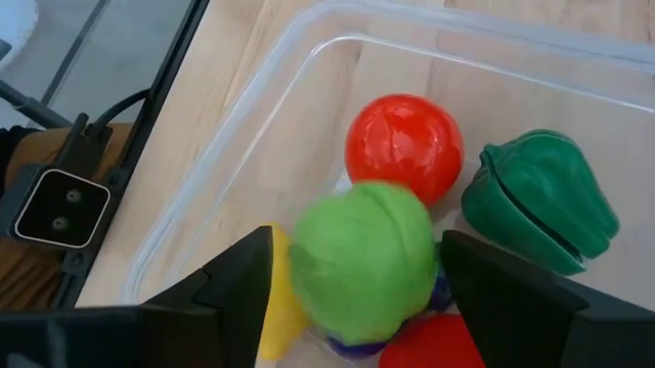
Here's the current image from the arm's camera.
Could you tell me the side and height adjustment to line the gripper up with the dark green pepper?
2.5 inches to the right and 0.4 inches up

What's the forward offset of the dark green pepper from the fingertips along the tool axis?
approx. 0.5 inches

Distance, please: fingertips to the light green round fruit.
approx. 0.5 inches

